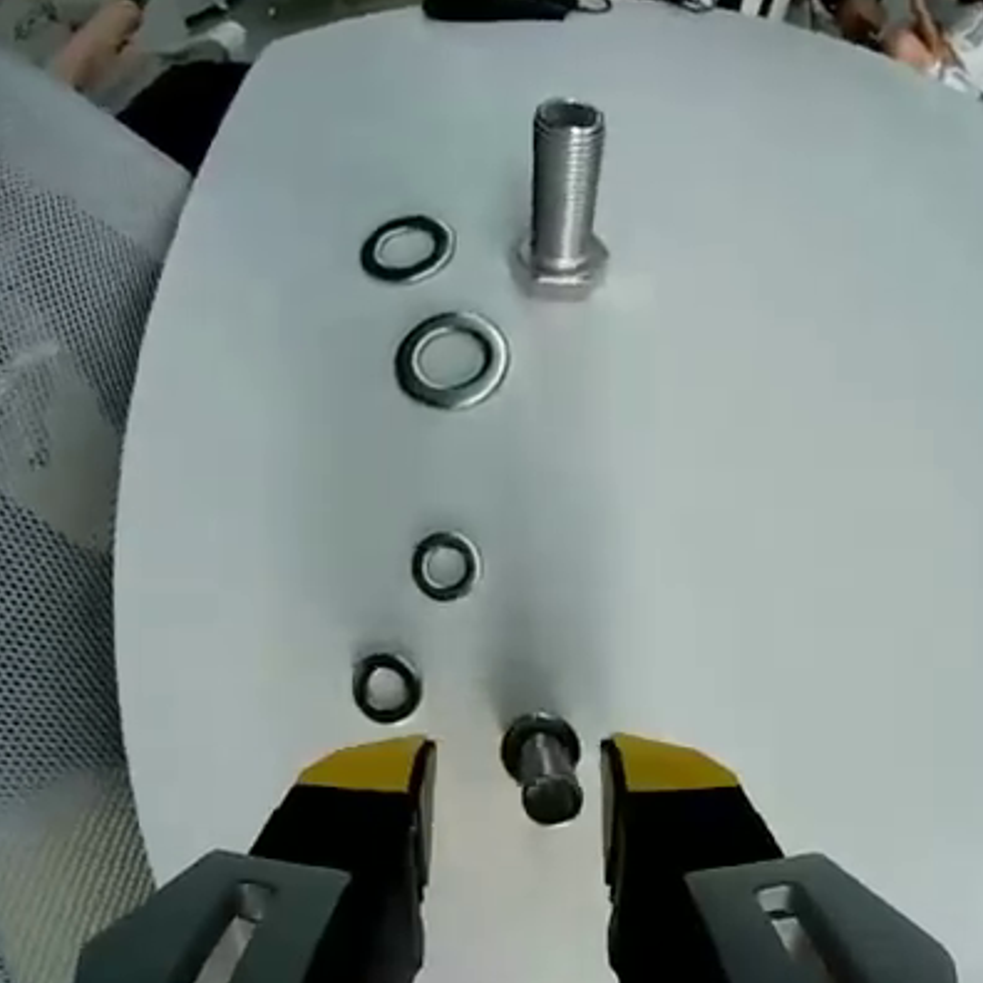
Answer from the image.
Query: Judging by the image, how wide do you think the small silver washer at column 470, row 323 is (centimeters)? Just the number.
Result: 3.6
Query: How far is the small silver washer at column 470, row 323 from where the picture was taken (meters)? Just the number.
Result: 0.167
